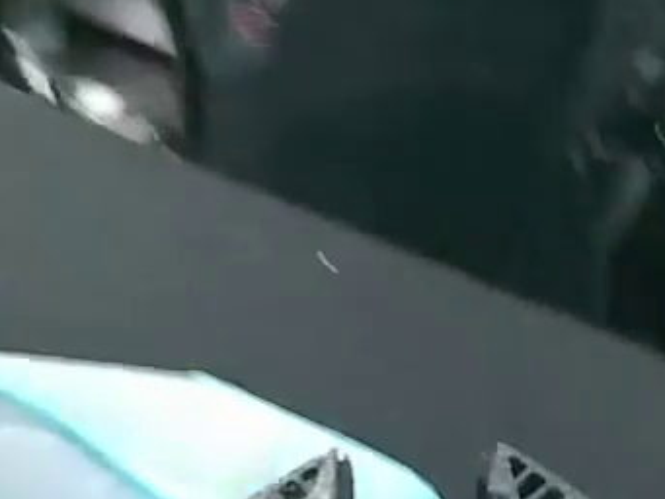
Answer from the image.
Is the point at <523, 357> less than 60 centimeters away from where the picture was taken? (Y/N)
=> Y
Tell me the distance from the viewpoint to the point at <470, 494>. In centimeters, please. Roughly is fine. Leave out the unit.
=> 35
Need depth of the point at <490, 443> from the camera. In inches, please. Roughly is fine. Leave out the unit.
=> 15
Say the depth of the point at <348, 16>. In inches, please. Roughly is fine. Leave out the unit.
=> 30
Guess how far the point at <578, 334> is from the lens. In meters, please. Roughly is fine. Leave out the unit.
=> 0.46
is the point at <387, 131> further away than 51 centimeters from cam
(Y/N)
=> Y
